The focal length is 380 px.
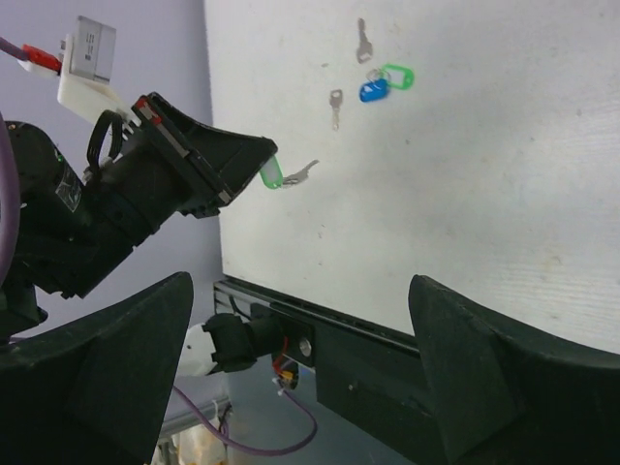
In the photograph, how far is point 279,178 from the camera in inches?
14.30

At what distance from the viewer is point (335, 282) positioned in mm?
549

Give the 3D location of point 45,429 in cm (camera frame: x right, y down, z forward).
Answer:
(-4.5, 3.4, 6.4)

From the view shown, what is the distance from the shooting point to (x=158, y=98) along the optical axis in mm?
276

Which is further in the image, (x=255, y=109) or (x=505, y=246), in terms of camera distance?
(x=255, y=109)

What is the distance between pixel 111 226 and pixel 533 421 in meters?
0.257

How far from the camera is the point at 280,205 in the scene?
25.52 inches

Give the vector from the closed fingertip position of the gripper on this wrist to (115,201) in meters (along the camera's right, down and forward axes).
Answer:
(-0.128, -0.039, 0.108)

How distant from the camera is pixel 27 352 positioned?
0.069 meters

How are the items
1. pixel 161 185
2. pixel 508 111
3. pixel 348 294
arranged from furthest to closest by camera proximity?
pixel 348 294 > pixel 508 111 > pixel 161 185

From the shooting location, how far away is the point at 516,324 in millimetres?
91

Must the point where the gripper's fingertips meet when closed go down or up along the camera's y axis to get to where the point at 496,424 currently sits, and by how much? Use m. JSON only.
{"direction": "down", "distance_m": 0.023}

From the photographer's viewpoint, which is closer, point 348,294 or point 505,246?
point 505,246

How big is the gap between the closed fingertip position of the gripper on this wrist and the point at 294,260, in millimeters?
484

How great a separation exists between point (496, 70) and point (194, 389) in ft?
2.825

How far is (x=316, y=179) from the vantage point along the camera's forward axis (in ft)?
1.842

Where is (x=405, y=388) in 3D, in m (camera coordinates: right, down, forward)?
(0.117, 0.190, 0.458)

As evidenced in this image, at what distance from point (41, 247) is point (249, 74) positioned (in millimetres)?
563

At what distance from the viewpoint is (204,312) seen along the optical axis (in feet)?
2.968

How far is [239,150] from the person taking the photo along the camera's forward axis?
33.1 centimetres

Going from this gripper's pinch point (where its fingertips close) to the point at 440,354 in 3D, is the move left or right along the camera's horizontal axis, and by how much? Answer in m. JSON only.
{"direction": "right", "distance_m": 0.042}

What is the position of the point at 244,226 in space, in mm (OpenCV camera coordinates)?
(-127, -10, 765)

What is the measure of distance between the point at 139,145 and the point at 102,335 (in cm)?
22.3

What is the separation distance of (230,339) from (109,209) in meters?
0.374

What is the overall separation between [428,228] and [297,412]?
43.5cm

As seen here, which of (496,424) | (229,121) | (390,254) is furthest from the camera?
(229,121)

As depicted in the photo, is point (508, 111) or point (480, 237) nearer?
point (508, 111)
